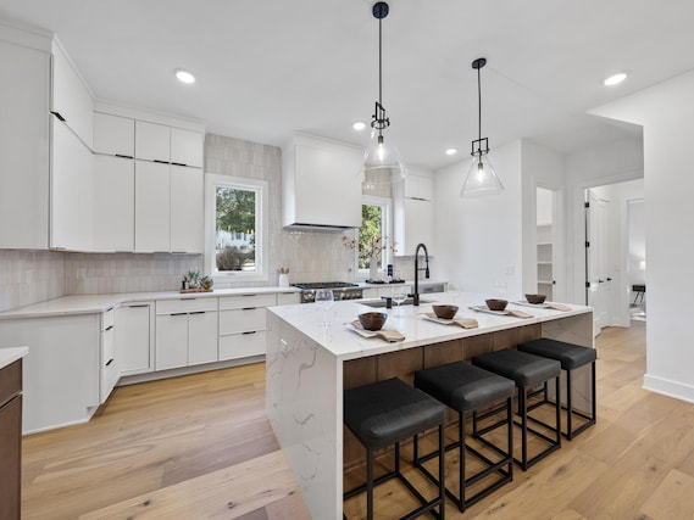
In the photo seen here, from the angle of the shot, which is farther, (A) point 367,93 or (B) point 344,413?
(A) point 367,93

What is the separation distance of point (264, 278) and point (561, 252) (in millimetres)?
4244

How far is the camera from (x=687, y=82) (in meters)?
2.50

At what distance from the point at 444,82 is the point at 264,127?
201 cm

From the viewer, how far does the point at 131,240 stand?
289 cm

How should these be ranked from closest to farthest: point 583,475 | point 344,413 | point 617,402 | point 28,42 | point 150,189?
point 344,413 < point 583,475 < point 28,42 < point 617,402 < point 150,189

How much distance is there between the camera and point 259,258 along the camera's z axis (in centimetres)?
388

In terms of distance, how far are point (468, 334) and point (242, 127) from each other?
329cm

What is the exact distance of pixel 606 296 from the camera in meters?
5.04

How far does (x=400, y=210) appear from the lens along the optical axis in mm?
4835

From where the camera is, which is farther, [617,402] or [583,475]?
[617,402]

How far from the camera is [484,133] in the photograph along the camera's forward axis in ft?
11.9

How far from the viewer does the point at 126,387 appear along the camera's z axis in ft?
8.96

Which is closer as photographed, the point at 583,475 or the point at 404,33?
the point at 583,475

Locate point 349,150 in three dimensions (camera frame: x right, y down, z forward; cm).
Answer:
(3, -149, 392)

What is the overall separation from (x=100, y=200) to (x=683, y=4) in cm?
465

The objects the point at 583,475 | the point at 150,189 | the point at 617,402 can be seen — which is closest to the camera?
the point at 583,475

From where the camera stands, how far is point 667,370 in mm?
2645

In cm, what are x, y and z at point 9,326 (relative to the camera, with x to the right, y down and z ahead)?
(-229, 45, 191)

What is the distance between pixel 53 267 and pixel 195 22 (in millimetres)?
2495

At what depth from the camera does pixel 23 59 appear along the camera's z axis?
197 centimetres

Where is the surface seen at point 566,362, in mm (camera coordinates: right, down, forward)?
(1438, 671, 1922)

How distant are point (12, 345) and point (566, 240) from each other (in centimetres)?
601
